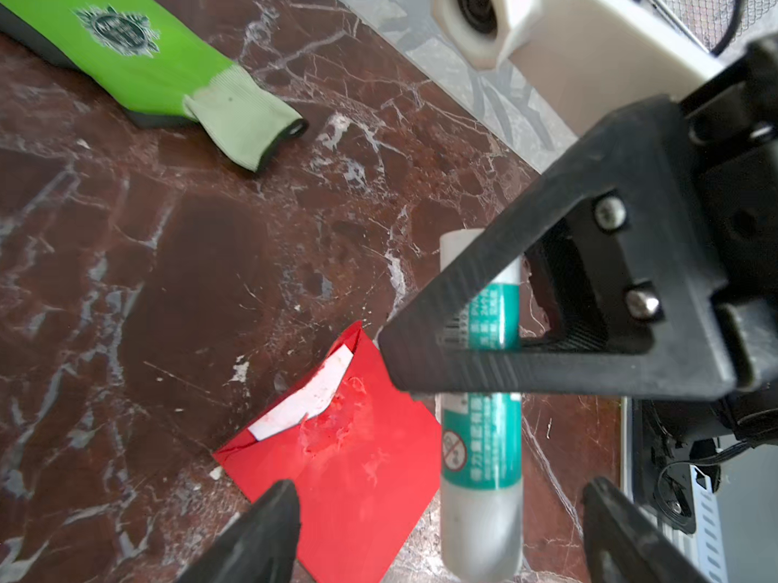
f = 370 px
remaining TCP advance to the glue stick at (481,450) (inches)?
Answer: 0.2 inches
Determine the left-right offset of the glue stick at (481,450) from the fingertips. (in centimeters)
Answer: right 1.0 centimeters
